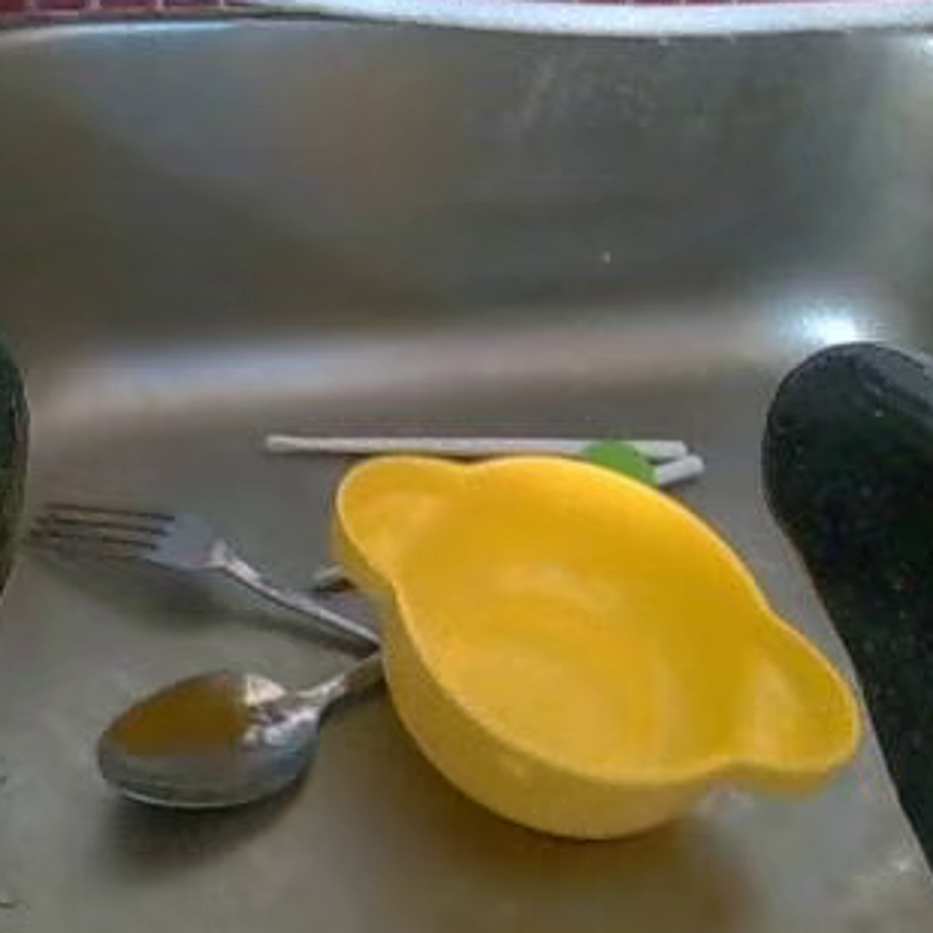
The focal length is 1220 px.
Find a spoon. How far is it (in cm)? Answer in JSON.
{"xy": [212, 729], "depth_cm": 31.8}
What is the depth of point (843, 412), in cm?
9.1
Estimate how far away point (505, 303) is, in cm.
44.2
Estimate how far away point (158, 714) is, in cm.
31.7
